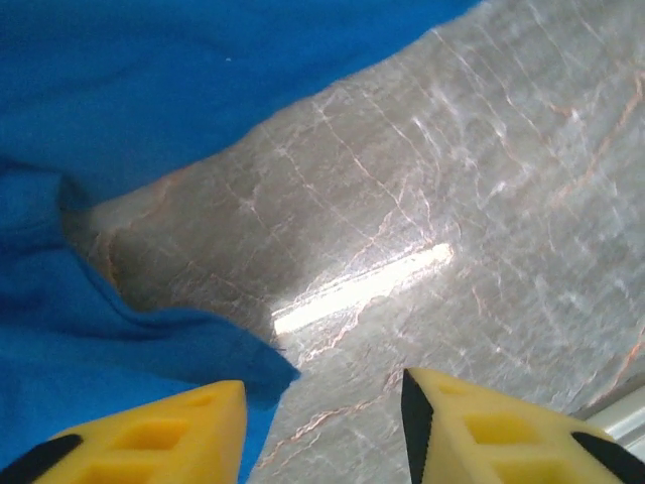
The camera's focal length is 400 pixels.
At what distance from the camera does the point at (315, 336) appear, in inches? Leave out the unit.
6.0
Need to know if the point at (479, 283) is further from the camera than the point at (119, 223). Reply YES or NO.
YES
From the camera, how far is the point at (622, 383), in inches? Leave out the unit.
7.8
